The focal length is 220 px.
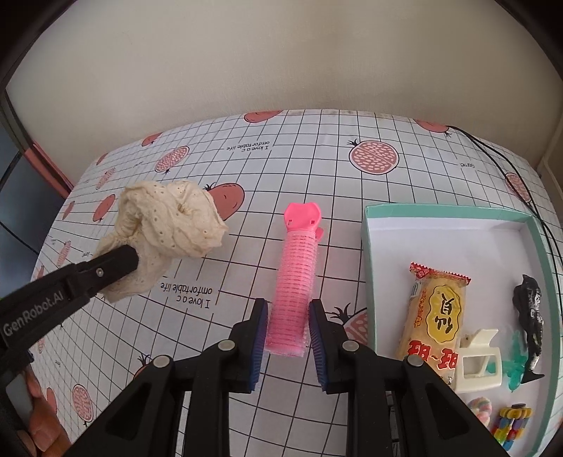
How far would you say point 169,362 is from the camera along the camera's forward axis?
0.213 ft

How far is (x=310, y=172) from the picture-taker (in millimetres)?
238

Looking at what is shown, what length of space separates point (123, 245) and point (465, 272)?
27.5 centimetres

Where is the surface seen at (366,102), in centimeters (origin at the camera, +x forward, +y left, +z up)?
(32.0, -15.3, 27.6)

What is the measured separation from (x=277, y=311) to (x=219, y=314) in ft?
0.247

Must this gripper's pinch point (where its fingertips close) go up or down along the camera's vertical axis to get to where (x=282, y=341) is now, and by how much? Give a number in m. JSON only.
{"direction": "down", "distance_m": 0.018}

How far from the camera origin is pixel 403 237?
0.578 ft

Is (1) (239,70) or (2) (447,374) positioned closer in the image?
(2) (447,374)

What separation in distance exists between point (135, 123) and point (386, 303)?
732 mm

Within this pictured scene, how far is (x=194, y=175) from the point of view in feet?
0.920

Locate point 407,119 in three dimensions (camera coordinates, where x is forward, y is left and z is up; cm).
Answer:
(26.6, -19.8, 21.0)

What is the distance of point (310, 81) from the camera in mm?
313

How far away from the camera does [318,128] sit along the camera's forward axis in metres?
0.282

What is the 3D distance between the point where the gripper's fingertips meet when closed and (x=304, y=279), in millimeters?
21

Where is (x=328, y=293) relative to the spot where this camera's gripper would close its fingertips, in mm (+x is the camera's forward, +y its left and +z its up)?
(42, -34, 0)

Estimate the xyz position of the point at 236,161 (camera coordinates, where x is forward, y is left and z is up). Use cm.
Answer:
(27.5, 6.6, 11.9)

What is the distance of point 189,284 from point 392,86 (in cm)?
44.3

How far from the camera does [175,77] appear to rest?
1.070ft

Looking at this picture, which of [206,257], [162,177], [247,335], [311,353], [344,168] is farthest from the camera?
[162,177]

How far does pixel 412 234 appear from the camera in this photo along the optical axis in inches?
6.91

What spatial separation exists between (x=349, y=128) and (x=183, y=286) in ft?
0.981

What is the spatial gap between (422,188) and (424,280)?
0.403 ft

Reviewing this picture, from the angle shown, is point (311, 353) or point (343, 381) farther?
point (311, 353)

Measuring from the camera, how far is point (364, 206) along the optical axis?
0.204m

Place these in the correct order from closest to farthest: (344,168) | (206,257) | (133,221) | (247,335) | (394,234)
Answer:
(247,335)
(133,221)
(394,234)
(206,257)
(344,168)

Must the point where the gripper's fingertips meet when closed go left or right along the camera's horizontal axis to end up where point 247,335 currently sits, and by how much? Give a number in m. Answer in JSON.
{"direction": "left", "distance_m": 0.018}

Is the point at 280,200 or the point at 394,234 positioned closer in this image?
the point at 394,234
